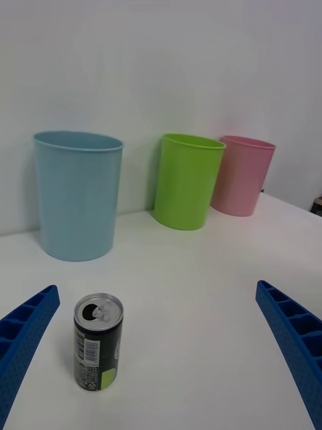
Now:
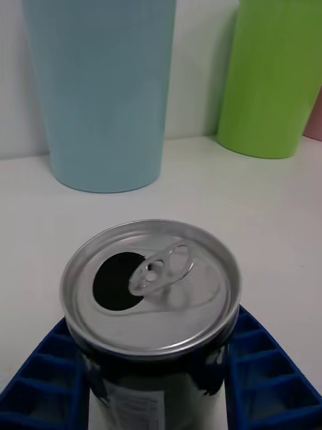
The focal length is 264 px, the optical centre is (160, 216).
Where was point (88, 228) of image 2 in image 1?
[71, 284]
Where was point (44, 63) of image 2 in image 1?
[49, 193]
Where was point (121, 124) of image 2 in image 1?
[90, 223]
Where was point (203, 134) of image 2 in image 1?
[145, 209]
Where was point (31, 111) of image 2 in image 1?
[28, 204]
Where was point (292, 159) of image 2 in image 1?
[201, 229]
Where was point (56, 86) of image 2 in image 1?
[55, 204]
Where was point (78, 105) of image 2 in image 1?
[67, 214]
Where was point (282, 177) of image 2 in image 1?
[190, 245]
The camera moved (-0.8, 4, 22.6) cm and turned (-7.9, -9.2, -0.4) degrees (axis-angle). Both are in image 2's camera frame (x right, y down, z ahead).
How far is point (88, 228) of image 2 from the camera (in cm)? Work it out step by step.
In image 1: (71, 284)
Lens distortion: small
Without the rotation = (71, 284) rotated by (7.9, 9.2, 0.4) degrees = (117, 244)
Parallax in x = 117 - 88 = 29 px
Pixels from centre = 117 - 160 = -43 px
Depth = (focal length · move right - pixels from centre · move ahead) / parallax = (264 · (-0.8) - (-43) · 22.6) / 29 = (-211.2 - (-971.8)) / 29 = 760.6 / 29 = 26.2 cm
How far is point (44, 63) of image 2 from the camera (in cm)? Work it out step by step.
In image 1: (49, 193)
Lens distortion: small
Without the rotation = (49, 193) rotated by (7.9, 9.2, 0.4) degrees = (95, 157)
Parallax in y = 157 - 63 = 94 px
Pixels from centre = 157 - 216 = -59 px
Depth = (focal length · move down - pixels from centre · move ahead) / parallax = (264 · 4 - (-59) · 22.6) / 94 = (1056 - (-1333.4)) / 94 = 2389.4 / 94 = 25.4 cm
